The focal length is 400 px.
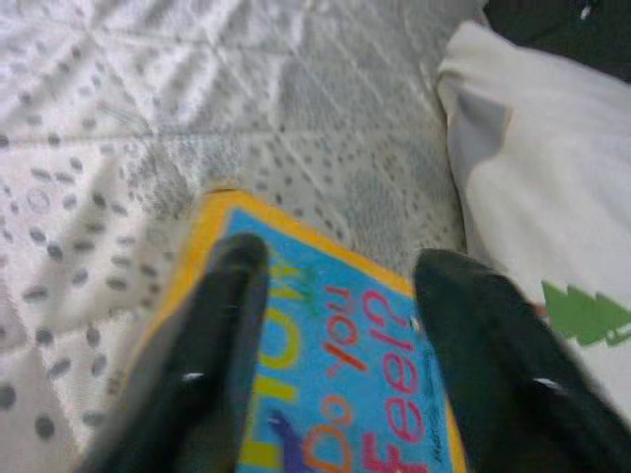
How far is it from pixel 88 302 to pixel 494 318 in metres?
0.168

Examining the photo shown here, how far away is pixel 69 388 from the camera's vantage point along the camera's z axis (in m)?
0.152

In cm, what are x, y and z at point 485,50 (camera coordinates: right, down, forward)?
(20.4, -22.5, 48.8)

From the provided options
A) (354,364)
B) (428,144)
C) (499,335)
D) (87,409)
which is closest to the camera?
(499,335)

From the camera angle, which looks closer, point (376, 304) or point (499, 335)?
point (499, 335)

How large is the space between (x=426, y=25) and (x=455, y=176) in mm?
507

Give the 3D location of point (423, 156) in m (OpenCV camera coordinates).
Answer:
(0.115, -0.087, 0.442)

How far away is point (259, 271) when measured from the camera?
9.0cm

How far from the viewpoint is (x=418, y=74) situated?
588 millimetres

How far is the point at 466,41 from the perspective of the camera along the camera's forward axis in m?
0.521

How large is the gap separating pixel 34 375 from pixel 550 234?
28.1 centimetres

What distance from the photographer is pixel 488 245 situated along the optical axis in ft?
0.953

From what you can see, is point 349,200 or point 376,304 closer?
point 376,304

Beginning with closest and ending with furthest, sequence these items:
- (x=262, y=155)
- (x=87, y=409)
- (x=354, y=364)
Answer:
(x=87, y=409) → (x=354, y=364) → (x=262, y=155)

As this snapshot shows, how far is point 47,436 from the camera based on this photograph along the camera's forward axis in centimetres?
14.2

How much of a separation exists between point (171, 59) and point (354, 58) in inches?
10.21

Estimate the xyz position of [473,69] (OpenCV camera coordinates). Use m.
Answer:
(0.182, -0.194, 0.469)

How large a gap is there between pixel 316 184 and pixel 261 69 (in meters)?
0.133

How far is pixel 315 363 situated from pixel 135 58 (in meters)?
0.239

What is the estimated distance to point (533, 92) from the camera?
0.380 m

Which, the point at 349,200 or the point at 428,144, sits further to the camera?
the point at 428,144

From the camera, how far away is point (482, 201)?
1.055 feet

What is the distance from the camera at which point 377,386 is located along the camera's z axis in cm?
22.5
